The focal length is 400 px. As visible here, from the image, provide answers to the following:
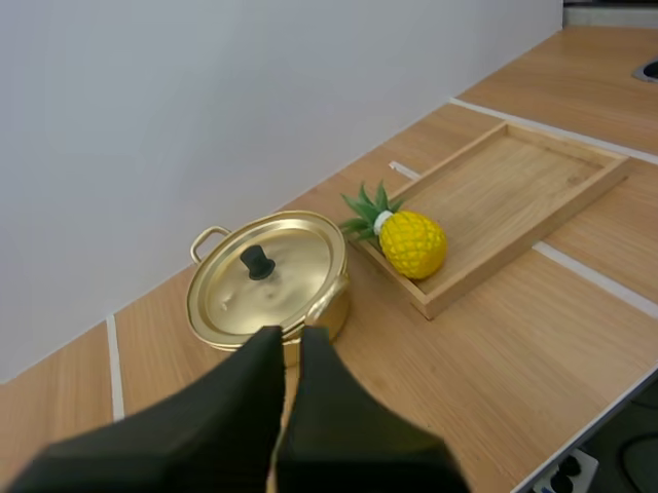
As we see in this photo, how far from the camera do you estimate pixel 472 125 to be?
0.579 metres

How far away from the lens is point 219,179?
1.759 ft

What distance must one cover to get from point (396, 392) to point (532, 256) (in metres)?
0.186

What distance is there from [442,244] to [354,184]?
0.237m

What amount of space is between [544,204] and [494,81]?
0.328 metres

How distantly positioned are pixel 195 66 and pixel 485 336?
42.1cm

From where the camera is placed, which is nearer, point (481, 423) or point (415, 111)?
point (481, 423)

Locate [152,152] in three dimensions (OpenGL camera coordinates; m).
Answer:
(-0.221, 0.112, -0.479)

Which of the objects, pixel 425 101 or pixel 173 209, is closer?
pixel 173 209

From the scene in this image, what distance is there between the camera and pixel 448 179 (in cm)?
49.6

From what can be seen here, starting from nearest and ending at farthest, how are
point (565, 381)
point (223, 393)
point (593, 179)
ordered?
point (223, 393), point (565, 381), point (593, 179)

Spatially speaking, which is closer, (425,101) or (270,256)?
(270,256)

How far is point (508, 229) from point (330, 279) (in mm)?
196

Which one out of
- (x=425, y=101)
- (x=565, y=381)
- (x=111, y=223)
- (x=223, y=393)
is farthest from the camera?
(x=425, y=101)

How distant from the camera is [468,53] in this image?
24.77 inches

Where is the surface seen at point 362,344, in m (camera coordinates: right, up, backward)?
(0.025, -0.095, -0.383)

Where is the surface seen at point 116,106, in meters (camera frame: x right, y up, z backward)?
(-0.242, 0.154, -0.437)

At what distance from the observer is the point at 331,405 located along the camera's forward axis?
6.9 cm

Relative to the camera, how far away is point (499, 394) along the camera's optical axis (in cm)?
30.7

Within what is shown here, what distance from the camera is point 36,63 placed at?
386mm

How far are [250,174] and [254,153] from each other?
30 millimetres

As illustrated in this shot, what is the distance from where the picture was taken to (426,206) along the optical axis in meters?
0.475

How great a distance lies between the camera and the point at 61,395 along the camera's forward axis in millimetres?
477
